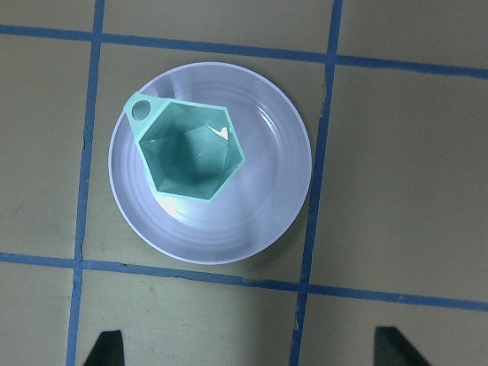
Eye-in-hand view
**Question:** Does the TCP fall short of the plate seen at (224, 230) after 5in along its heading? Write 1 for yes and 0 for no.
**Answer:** 1

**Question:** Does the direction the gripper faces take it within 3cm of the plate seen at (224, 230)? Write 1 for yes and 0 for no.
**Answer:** 1

